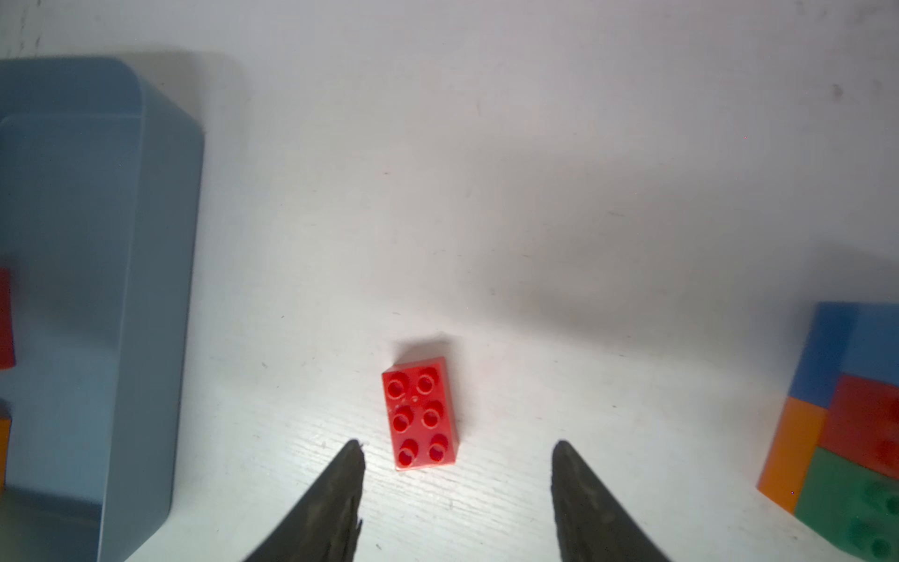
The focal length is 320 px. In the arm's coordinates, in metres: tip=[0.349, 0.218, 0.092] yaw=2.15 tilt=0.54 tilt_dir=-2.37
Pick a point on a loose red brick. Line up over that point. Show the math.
Loose red brick: at (421, 413)
Going straight down, the gripper lands at: (470, 385)
Error right in the picture ≈ -0.024 m
Error up in the picture ≈ -0.009 m
Picture right, in the arm's axes = (cos(yaw), sin(yaw)) = (cos(2.15), sin(2.15)) = (-0.547, 0.837)
Picture up, in the arm's axes = (-sin(yaw), cos(yaw)) = (-0.837, -0.547)
Move = error right * picture right + error up * picture up = -0.024 * (-0.547, 0.837) + (-0.009) * (-0.837, -0.547) = (0.021, -0.015) m
Target = tip + move = (0.349, 0.218) + (0.021, -0.015) = (0.370, 0.203) m
Distance to move = sqrt(0.021^2 + (-0.015)^2) = 0.026 m
Already lined up (within 0.02 m)? 0.026 >= 0.02, so no
